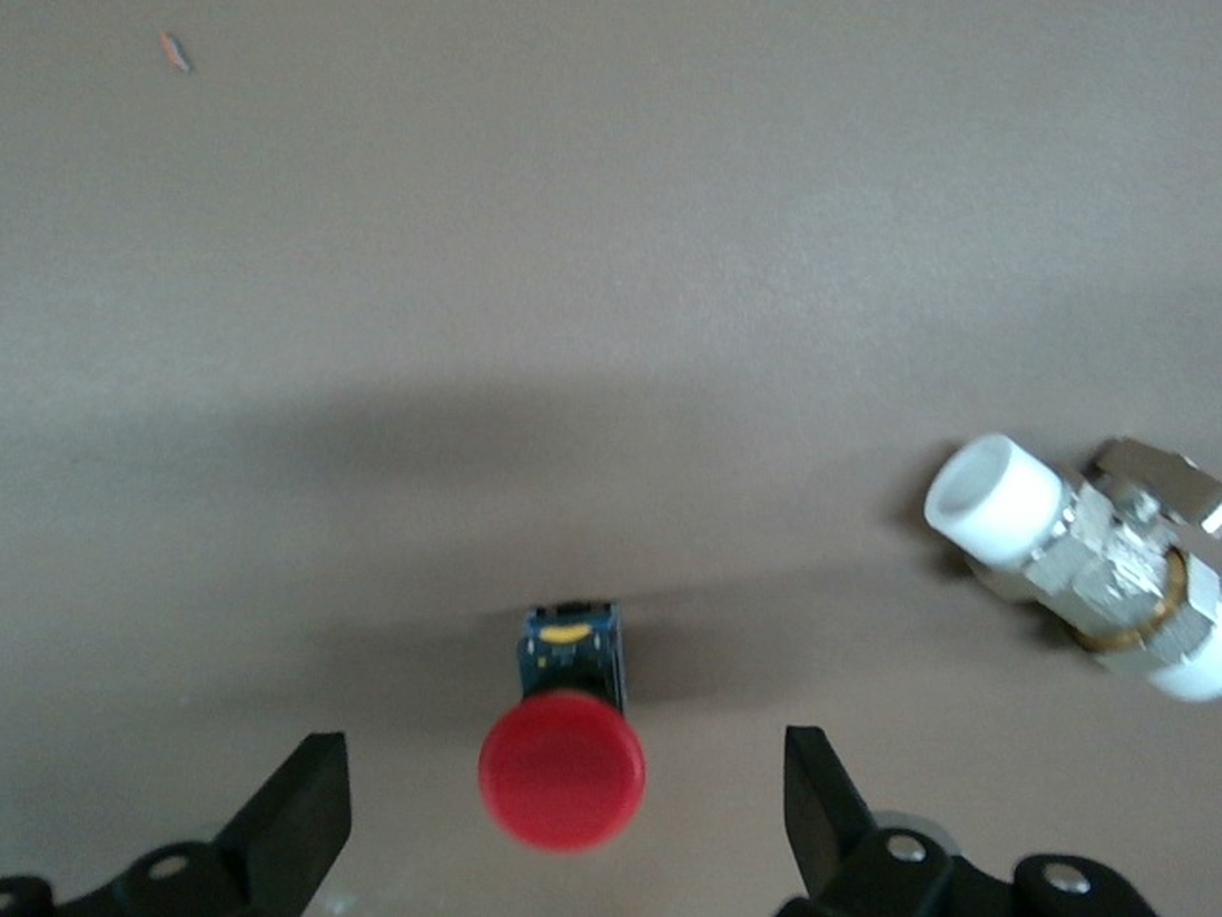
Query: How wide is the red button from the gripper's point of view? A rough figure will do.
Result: Roughly 4 cm.
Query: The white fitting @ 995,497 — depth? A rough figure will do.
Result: Roughly 20 cm.
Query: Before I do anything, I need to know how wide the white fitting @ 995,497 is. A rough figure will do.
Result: Roughly 3 cm.
